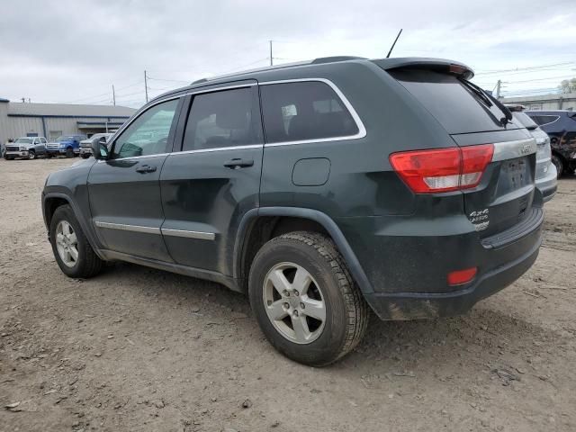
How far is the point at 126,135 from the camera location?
416 centimetres

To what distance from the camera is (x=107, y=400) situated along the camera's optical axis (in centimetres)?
261

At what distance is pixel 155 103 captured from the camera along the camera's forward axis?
3941 mm

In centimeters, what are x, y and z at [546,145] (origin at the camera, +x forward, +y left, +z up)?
(577, -326, 89)

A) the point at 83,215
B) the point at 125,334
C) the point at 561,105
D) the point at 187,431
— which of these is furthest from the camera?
the point at 561,105

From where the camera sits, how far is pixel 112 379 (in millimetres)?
2836

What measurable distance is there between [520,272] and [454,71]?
135cm

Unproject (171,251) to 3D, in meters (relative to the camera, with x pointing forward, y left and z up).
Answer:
(3.64, 0.93, -0.28)

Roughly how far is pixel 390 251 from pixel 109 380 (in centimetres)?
188

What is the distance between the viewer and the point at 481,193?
2.42 metres

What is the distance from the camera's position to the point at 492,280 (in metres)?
2.53

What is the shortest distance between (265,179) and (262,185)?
0.15 feet

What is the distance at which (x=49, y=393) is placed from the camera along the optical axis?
8.82 ft

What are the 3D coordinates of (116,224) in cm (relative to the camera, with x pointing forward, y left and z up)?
(408, 153, -8)

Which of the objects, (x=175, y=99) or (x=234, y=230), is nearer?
(x=234, y=230)

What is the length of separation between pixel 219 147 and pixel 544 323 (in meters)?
2.71

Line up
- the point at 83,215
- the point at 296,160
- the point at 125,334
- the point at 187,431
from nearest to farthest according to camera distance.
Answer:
the point at 187,431, the point at 296,160, the point at 125,334, the point at 83,215

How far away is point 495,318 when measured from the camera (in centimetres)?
348

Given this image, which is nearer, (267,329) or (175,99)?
(267,329)

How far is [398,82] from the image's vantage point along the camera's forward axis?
8.49ft

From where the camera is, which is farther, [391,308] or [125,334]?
[125,334]

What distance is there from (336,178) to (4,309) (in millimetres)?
3299

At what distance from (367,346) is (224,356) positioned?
97cm
